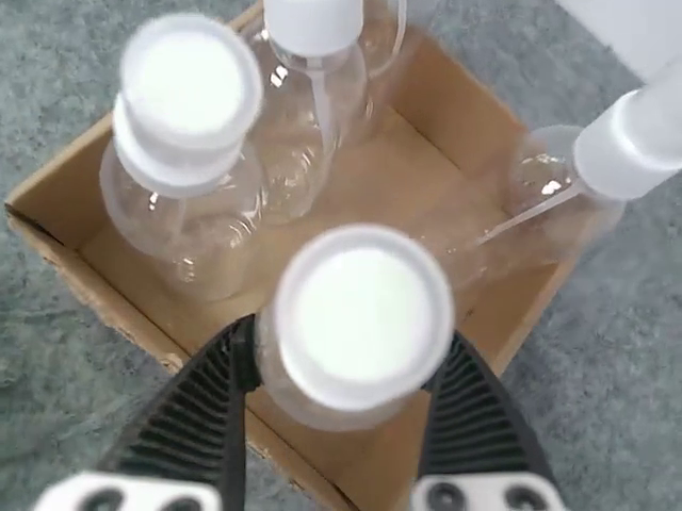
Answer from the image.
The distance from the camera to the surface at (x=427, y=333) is eight centimetres.
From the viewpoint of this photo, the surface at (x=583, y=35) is thirty-three centimetres away.
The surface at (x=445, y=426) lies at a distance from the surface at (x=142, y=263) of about eighteen centimetres.
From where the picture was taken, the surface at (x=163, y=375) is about twenty-two centimetres away.
